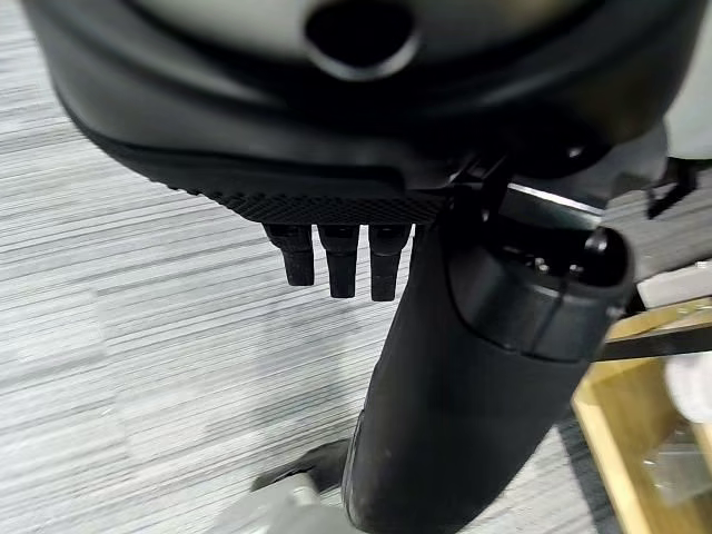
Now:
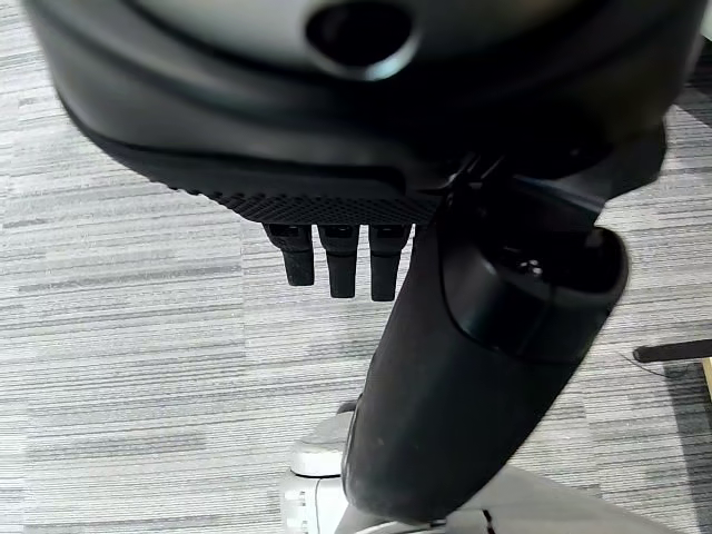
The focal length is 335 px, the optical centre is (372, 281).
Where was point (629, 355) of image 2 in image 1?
hidden
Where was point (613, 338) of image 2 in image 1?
hidden
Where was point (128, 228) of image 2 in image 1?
out of view
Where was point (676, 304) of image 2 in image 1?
hidden
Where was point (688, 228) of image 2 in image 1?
hidden
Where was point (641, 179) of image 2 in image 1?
on the gripper
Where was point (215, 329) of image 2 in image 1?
[80, 446]
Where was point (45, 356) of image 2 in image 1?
out of view
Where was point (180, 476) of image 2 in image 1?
out of view
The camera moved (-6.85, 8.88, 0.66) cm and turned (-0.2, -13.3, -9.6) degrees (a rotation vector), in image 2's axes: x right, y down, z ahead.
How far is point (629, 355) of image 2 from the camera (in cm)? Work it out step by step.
In image 1: hidden, so can't triangulate
Depth ≈ 52.9 cm
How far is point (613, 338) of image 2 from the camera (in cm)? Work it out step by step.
In image 1: hidden, so can't triangulate
Depth ≈ 53.4 cm
